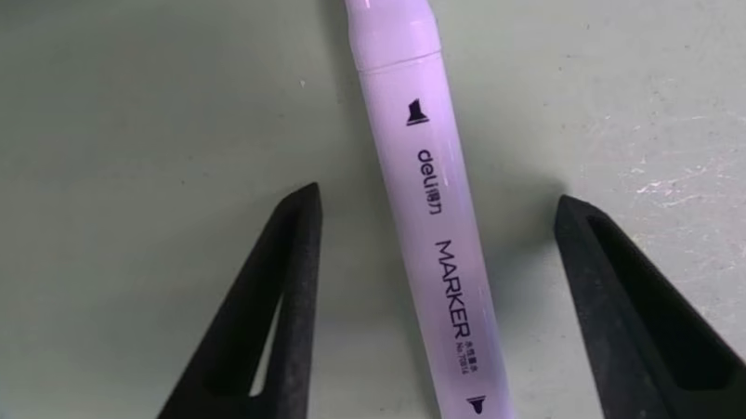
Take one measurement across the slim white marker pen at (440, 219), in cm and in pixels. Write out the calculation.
Physical size ≈ 1.5 cm
Endpoints: (397, 229), (474, 212)
Apparent size = √((474 − 397)² + (229 − 212)²) = 79 px
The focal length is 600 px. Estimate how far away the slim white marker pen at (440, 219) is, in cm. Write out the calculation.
Distance from the camera = focal length × physical size / apparent size = 600 × 1.5 / 79 = 11.4 cm
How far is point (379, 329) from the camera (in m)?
0.136
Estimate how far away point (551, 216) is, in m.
0.129
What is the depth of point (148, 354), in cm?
13.7
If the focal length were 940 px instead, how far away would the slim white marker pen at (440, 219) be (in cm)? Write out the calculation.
Distance from the camera = focal length × physical size / apparent size = 940 × 1.5 / 79 = 17.8 cm
